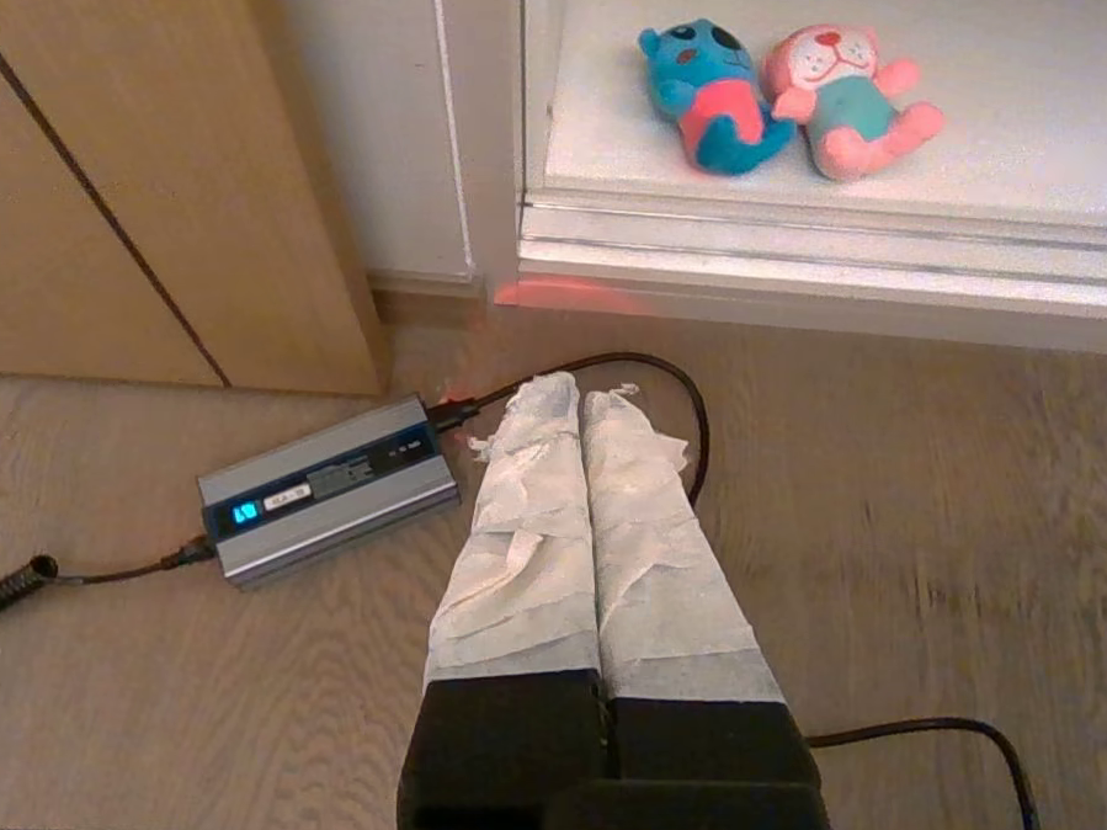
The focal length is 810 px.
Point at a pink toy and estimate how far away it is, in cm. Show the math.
Pixel: (830, 89)
Edge pixels: (799, 122), (908, 60)
Span in pixels = √((908 − 799)² + (122 − 60)²) = 125 px
Physical span ≈ 12.1 cm
Distance from the camera = focal length × physical span ÷ span in pixels = 810 × 12.1 ÷ 125 = 78.4 cm
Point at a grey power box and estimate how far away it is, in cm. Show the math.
Pixel: (304, 499)
Edge pixels: (210, 536), (438, 447)
Span in pixels = √((438 − 210)² + (536 − 447)²) = 245 px
Physical span ≈ 21.7 cm
Distance from the camera = focal length × physical span ÷ span in pixels = 810 × 21.7 ÷ 245 = 71.7 cm
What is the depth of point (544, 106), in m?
0.788
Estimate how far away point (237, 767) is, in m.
0.678
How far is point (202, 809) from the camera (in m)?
0.665
